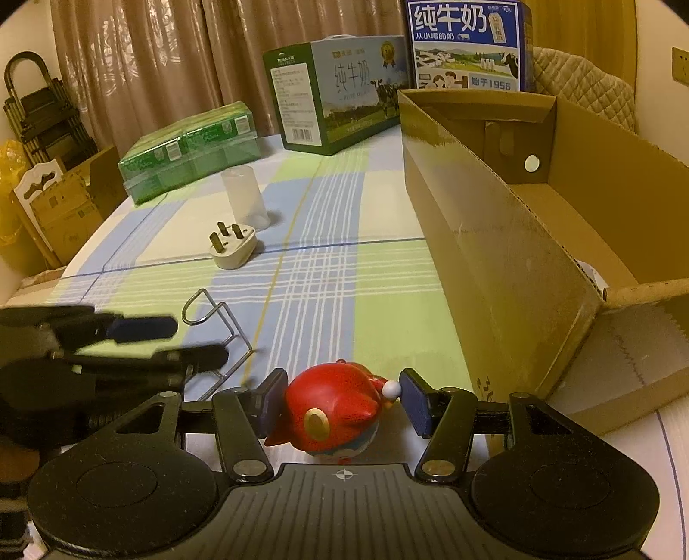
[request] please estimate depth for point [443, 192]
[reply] Maybe 19.8 cm.
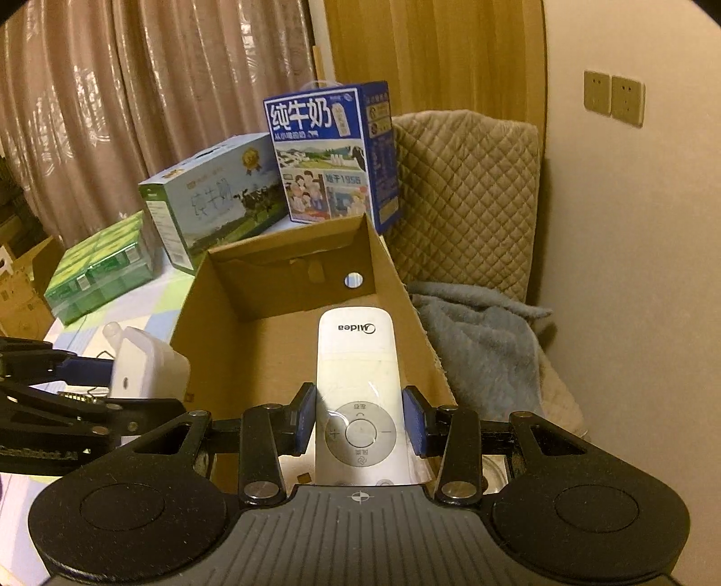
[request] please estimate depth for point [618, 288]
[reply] Maybe 55.9 cm.
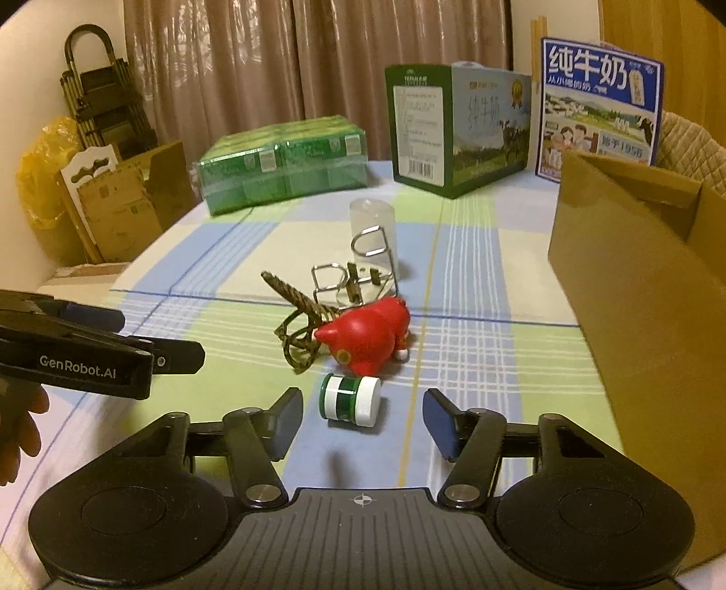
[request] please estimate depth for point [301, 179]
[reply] Maybe 49.7 cm.
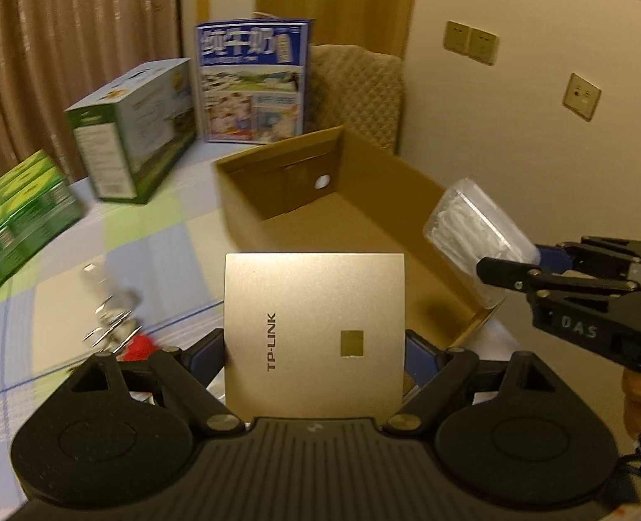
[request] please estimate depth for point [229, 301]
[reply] Maybe 14.2 cm.
